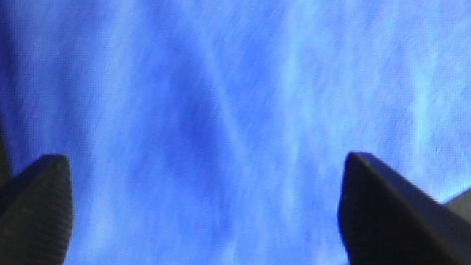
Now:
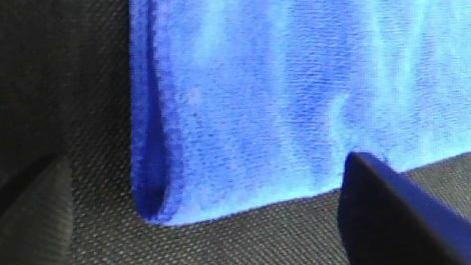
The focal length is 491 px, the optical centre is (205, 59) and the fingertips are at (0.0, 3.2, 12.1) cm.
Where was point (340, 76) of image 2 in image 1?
[226, 227]
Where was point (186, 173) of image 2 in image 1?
out of view
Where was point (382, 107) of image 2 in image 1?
[272, 242]
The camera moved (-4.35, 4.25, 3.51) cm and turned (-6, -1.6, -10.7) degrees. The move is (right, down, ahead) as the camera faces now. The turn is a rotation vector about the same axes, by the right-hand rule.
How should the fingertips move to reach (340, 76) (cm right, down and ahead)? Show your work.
Same point in image 1: (226, 227)
Lens distortion: small
Without the rotation = (226, 227) rotated by (6, 1.6, 10.7) degrees = (213, 174)
Shift in x = 213 − 340 = -127 px
Pixels from centre = 213 − 205 = 8 px
Depth = (focal length × move right − pixels from centre × move ahead) ÷ shift = (491 × (-4.35) − 8 × 3.51) ÷ (-127) = (-2135.85 − 28.08) ÷ (-127) = -2163.93 ÷ (-127) = 17.0 cm
Right of the camera = (x − centre x) × depth ÷ focal length = (340 − 205) × 17.0 ÷ 491 = 4.7 cm
Down from the camera = (y − centre y) × depth ÷ focal length = (76 − 59) × 17.0 ÷ 491 = 0.6 cm
From the fingertips = (right, down, depth) − fingertips = (4.7, 0.6, 17.0) − (0.0, 3.2, 12.1) = (4.7, -2.6, 4.9) cm
Between the fingers? no
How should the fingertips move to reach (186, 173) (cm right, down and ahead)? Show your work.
Same point in image 1: out of view, so can't triangulate
Depth by eye ≈ 14.2 cm
Right of the camera = (x − centre x) × depth ÷ focal length = (186 − 205) × 14.2 ÷ 491 = -0.5 cm
Down from the camera = (y − centre y) × depth ÷ focal length = (173 − 59) × 14.2 ÷ 491 = 3.3 cm
From the fingertips = (right, down, depth) − fingertips = (-0.5, 3.3, 14.2) − (0.0, 3.2, 12.1) = (-0.5, 0.1, 2.1) cm
Between the fingers? no
